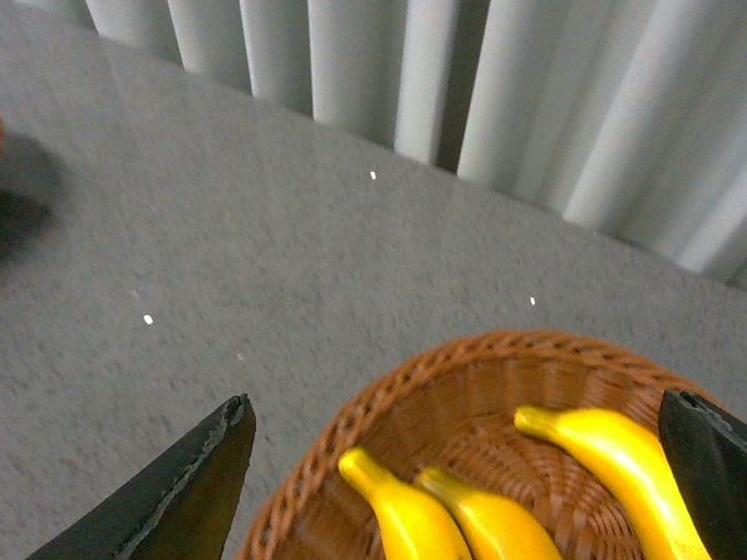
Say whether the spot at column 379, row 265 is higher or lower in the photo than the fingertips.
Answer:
higher
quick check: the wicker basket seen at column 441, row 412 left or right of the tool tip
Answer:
right
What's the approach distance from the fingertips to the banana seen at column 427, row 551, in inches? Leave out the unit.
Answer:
2.4
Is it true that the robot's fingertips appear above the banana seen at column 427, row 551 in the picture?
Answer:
yes
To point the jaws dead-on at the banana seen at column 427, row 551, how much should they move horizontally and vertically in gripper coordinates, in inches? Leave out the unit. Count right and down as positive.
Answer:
[0.1, 5.7]
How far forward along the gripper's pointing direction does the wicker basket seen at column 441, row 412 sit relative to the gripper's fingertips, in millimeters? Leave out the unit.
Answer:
143
